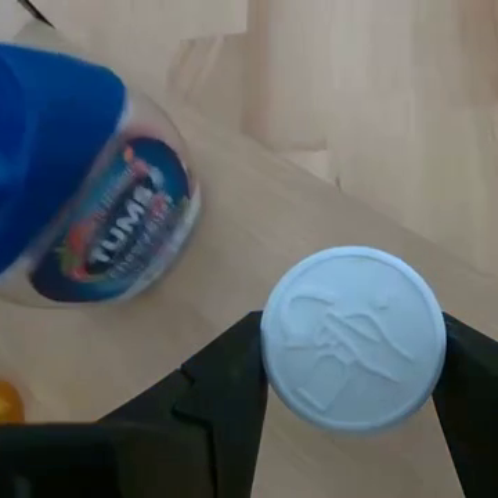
Q: In the real world, how wide is the white-capped bottle near [353, 352] (millimeters)? No need to be exact. Number only.
A: 37
Q: How much distance lies between the white-capped bottle near [353, 352] and the blue-capped bottle near [22, 180], point to point (millimeters)? No need to be exact. Number only.
A: 87
